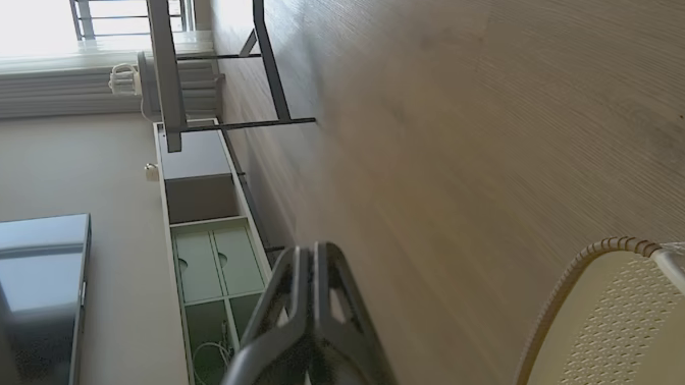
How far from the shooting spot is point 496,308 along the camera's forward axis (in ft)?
2.61

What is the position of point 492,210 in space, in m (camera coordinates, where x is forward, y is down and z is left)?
(0.773, 0.026, -0.226)

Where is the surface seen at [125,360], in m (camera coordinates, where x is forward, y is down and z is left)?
(1.844, 0.629, 0.809)

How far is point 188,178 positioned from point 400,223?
138.2 cm

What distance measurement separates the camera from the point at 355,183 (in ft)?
4.29

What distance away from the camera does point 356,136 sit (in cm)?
125.4

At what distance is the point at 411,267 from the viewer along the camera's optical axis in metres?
1.07

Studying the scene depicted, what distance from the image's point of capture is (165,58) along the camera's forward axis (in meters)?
1.30

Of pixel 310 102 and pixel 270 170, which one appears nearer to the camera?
pixel 310 102

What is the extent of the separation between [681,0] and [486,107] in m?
0.31

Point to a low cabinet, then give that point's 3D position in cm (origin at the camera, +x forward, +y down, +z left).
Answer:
(211,261), at (185.4, 25.7, 48.7)

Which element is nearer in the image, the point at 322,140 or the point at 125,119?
the point at 322,140

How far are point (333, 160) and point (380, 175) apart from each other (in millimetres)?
316

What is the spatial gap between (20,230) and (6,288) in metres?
0.37

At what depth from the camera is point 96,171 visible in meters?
2.77

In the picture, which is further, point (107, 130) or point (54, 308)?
point (107, 130)

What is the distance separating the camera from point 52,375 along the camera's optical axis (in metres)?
1.66

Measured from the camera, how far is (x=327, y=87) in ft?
4.66
